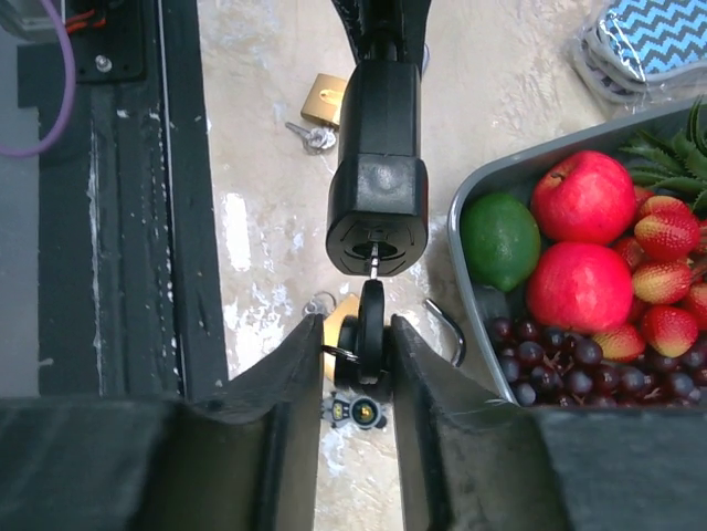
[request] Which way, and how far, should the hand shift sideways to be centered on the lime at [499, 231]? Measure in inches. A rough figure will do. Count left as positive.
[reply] -4
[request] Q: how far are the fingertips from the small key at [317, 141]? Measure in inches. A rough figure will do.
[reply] 12
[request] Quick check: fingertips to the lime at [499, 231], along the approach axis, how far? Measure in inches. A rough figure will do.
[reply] 6
